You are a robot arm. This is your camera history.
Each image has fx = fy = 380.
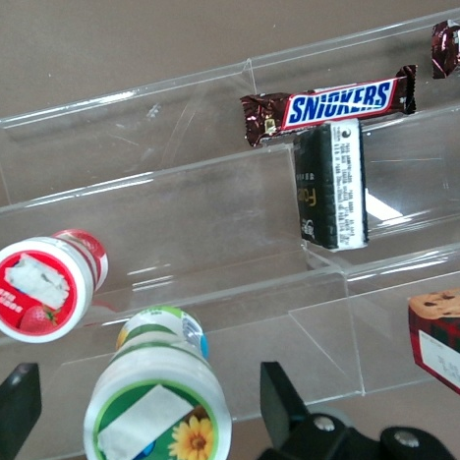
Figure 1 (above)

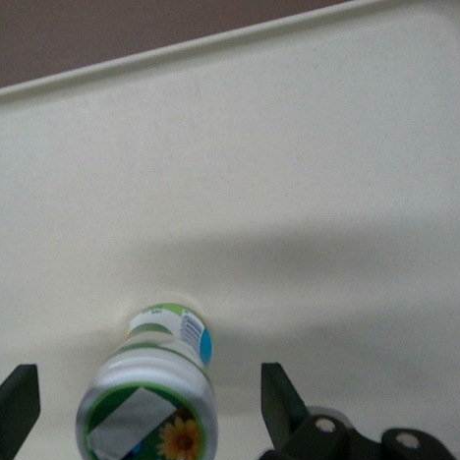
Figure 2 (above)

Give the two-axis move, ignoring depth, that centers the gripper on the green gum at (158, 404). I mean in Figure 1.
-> 0.004 m to the right; 0.004 m down.
